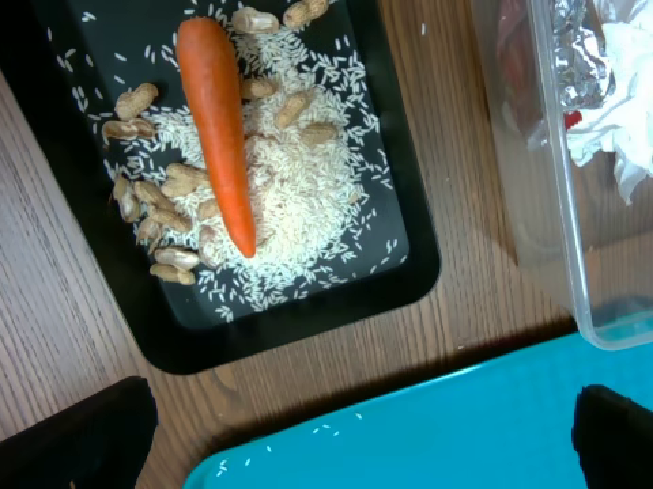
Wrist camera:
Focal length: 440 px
- Under 160 mm from my fingertips to the carrot?
[1] Yes [2] No
- 2
- How far ahead of the fingertips is the teal tray at pixel [468, 429], measured along the gripper's pointing direction?
[1] 182 mm [2] 124 mm [3] 84 mm [4] 268 mm
- 1
- Estimate the distance between the camera and the black tray at pixel [188, 341].
[1] 147 mm [2] 73 mm [3] 293 mm [4] 37 mm
- 3
- Shift the hand to face the teal tray at pixel [468, 429]: how much over and up or down?
[1] left 83 mm and up 217 mm [2] left 83 mm and down 217 mm [3] right 83 mm and down 217 mm [4] right 83 mm and up 217 mm
- 3
- Where is the black tray at pixel [188, 341] left-right relative to the gripper fingers, and how far?
[1] right 118 mm [2] left 118 mm
- 2
